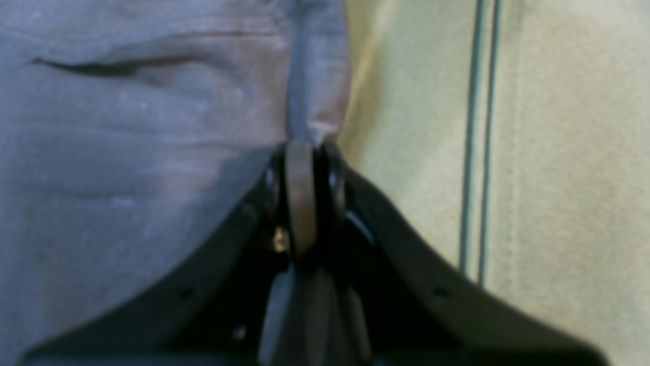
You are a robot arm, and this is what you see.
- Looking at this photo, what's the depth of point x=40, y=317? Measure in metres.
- approximately 0.111 metres
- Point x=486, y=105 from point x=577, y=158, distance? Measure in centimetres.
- approximately 3.9 centimetres
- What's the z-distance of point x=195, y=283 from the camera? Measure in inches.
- approximately 2.3 inches
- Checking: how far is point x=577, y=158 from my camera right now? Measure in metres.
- approximately 0.119 metres
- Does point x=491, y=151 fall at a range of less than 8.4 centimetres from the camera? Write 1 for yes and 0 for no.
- 0
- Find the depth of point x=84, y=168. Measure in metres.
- approximately 0.123 metres
